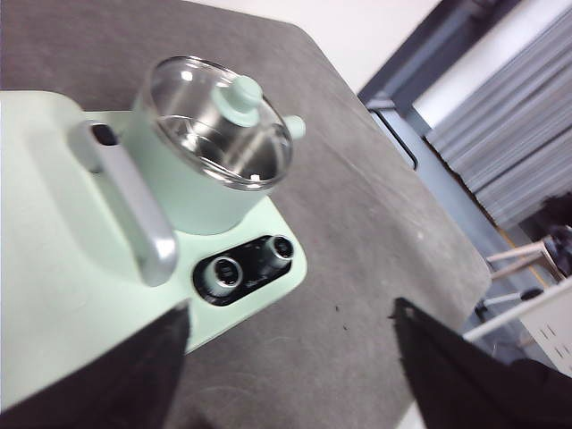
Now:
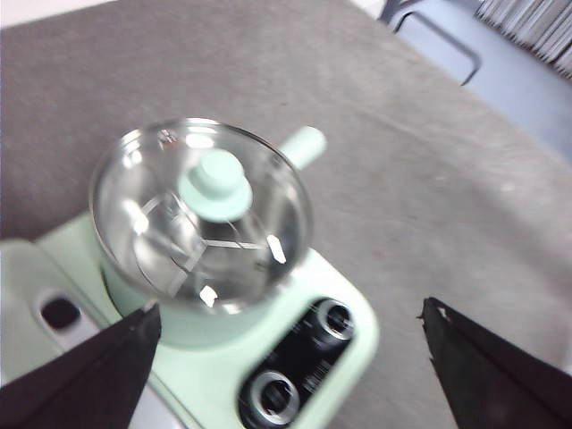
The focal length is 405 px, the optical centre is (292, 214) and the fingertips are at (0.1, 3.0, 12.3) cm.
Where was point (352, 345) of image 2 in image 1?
[286, 272]
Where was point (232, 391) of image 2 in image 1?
[192, 265]
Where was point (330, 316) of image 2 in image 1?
[277, 244]
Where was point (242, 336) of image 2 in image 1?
[209, 233]
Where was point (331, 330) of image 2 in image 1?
[276, 252]
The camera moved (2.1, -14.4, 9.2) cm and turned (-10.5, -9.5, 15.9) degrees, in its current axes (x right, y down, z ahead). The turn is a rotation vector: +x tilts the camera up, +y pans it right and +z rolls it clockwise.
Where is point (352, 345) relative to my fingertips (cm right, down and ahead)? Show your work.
Match in image 1: (286, 272)
Lens distortion: small
With the camera's turn undone = (286, 272) rotated by (10.5, 9.5, -15.9) degrees = (359, 189)
Parallax in y = 189 − 345 = -156 px
Pixels from centre = 189 − 214 = -25 px
Depth = (focal length × move down − pixels from centre × move ahead) ÷ parallax = (405 × (-14.4) − (-25) × 9.2) ÷ (-156) = (-5832 − (-230)) ÷ (-156) = -5602 ÷ (-156) = 35.9 cm
Right of the camera = (x − centre x) × depth ÷ focal length = (352 − 292) × 35.9 ÷ 405 = 5.3 cm
Down from the camera = (y − centre y) × depth ÷ focal length = (345 − 214) × 35.9 ÷ 405 = 11.6 cm
Offset = (right, down, depth) − fingertips = (5.3, 11.6, 35.9) − (0.1, 3.0, 12.3) = (5.2, 8.6, 23.6) cm
Would the fingertips close on that exact spot? no
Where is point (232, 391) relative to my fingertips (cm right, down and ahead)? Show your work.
Match in image 1: (192, 265)
Lens distortion: small
With the camera's turn undone = (192, 265) rotated by (10.5, 9.5, -15.9) degrees = (268, 206)
Parallax in y = 206 − 391 = -185 px
Pixels from centre = 206 − 214 = -8 px
Depth = (focal length × move down − pixels from centre × move ahead) ÷ parallax = (405 × (-14.4) − (-8) × 9.2) ÷ (-185) = (-5832 − (-73.6)) ÷ (-185) = -5758.4 ÷ (-185) = 31.1 cm
Right of the camera = (x − centre x) × depth ÷ focal length = (232 − 292) × 31.1 ÷ 405 = -4.6 cm
Down from the camera = (y − centre y) × depth ÷ focal length = (391 − 214) × 31.1 ÷ 405 = 13.6 cm
Offset = (right, down, depth) − fingertips = (-4.6, 13.6, 31.1) − (0.1, 3.0, 12.3) = (-4.7, 10.6, 18.8) cm
Would the fingertips close on that exact spot? no
